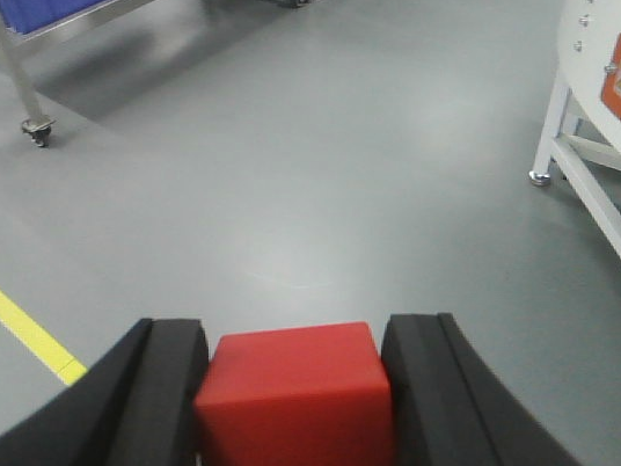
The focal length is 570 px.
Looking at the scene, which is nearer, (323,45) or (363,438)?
(363,438)

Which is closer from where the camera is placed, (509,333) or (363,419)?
(363,419)

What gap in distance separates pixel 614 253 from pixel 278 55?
4.895ft

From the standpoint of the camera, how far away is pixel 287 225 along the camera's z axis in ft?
5.381

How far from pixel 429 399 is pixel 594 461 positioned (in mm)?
1241

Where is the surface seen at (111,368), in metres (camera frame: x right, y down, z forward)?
(-0.032, 0.022, 0.094)

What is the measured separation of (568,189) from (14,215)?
5.417 ft

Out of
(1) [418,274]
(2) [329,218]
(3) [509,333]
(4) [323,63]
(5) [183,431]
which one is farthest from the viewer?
(4) [323,63]

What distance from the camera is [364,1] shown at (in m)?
2.712

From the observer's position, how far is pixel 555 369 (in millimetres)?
1281

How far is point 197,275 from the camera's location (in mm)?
1519

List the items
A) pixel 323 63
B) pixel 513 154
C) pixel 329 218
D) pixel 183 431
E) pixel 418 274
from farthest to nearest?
pixel 323 63 > pixel 513 154 > pixel 329 218 > pixel 418 274 > pixel 183 431

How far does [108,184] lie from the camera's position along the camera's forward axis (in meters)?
1.810

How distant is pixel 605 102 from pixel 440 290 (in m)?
0.651

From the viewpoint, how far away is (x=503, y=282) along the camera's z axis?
57.38 inches

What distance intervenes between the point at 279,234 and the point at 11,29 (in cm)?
110.2

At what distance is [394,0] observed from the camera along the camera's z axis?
8.874 feet

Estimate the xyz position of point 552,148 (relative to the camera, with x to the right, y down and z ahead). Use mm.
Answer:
(673, -235, 1616)

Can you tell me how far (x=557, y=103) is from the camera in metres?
1.533

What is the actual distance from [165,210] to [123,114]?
60.4 centimetres

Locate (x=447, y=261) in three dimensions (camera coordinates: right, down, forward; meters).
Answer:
(0.360, 0.074, 1.519)

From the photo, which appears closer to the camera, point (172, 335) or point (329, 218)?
point (172, 335)

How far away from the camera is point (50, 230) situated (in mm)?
1673
